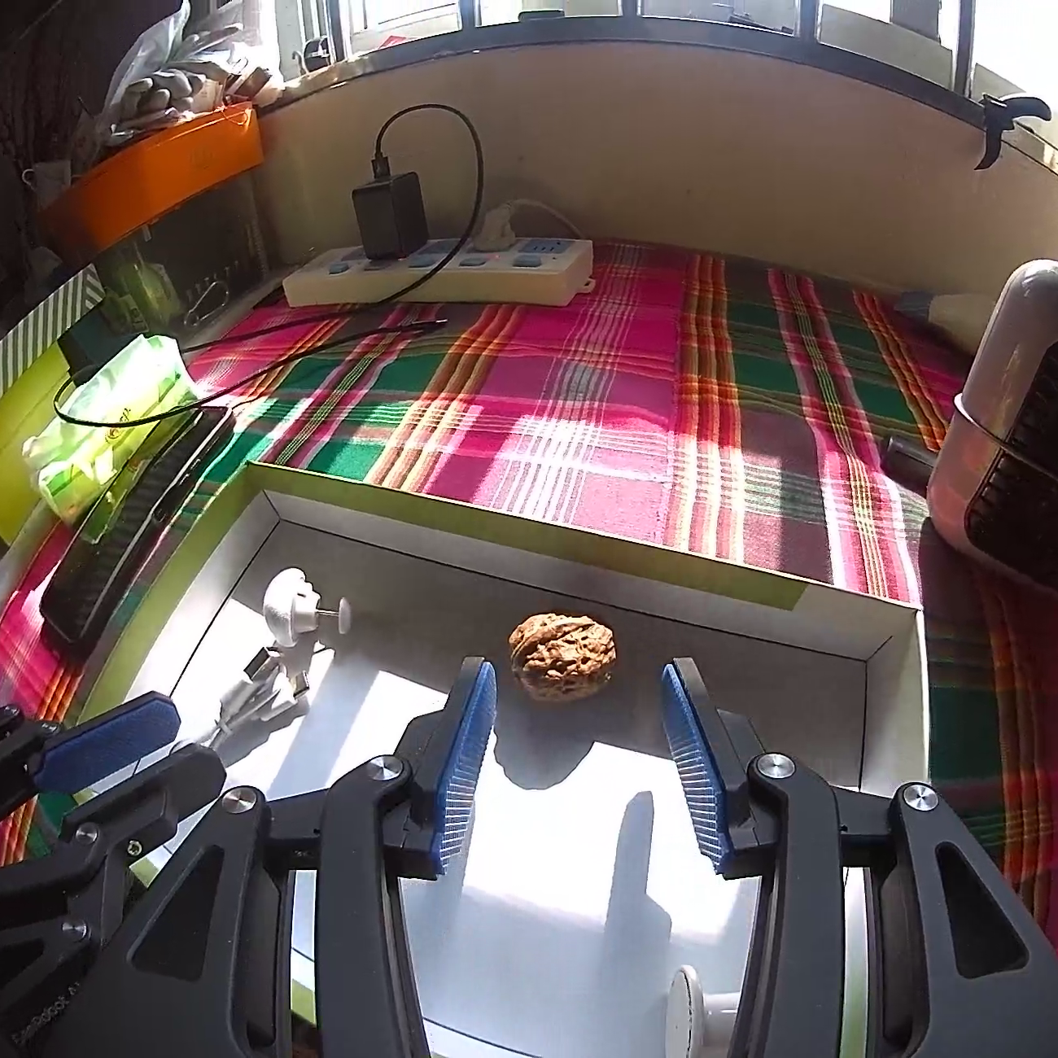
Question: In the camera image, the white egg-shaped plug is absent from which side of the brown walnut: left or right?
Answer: Right.

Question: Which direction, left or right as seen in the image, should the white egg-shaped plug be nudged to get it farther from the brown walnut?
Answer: Left.

